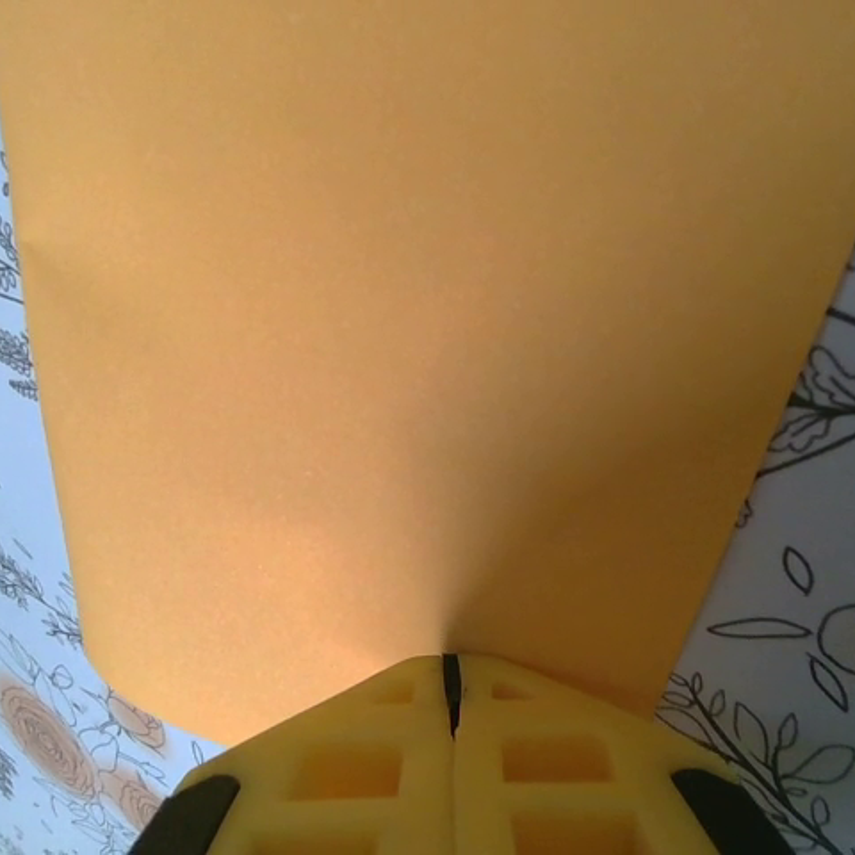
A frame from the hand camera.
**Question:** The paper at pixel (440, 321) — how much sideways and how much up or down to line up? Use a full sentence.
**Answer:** The end effector points straight at the paper at pixel (440, 321) after shifting 0.002 m to the left and 0.051 m up.

